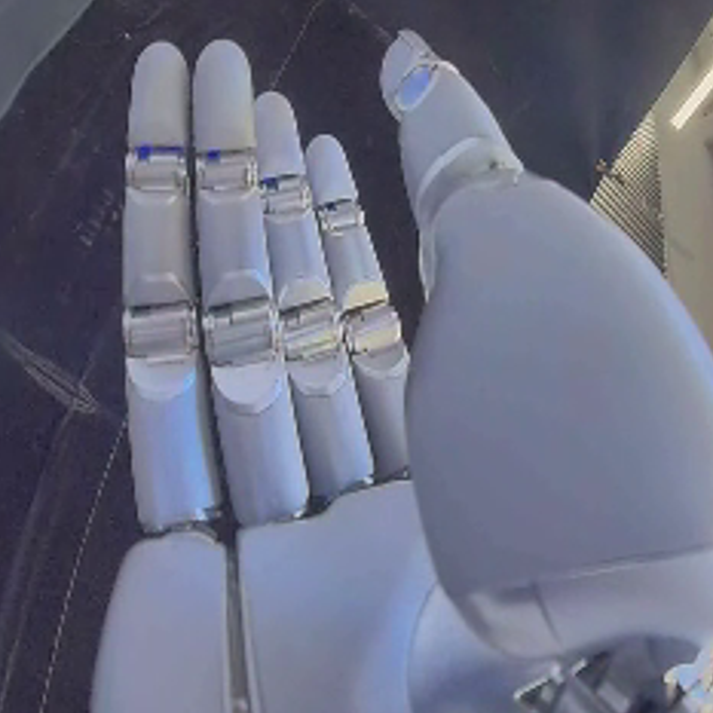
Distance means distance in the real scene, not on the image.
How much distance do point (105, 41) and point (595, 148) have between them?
1.336 m

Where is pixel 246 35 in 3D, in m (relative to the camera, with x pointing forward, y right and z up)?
(0.714, -0.246, 0.494)

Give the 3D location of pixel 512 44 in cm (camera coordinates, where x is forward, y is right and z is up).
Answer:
(88.7, 39.5, 65.2)

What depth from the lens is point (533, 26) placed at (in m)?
0.852

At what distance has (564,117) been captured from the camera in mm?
1018

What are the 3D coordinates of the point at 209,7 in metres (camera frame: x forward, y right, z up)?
(0.681, -0.324, 0.527)

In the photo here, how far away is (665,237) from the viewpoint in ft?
4.884

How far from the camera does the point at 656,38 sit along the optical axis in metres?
0.821

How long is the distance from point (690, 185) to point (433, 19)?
1.893 metres

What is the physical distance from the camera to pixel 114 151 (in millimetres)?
639

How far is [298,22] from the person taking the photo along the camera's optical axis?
750mm

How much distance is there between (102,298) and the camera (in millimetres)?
645

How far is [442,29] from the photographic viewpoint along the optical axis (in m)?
0.863

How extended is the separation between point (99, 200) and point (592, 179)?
1.353 meters

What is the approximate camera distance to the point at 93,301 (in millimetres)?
638

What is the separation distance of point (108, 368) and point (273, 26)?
1.999ft
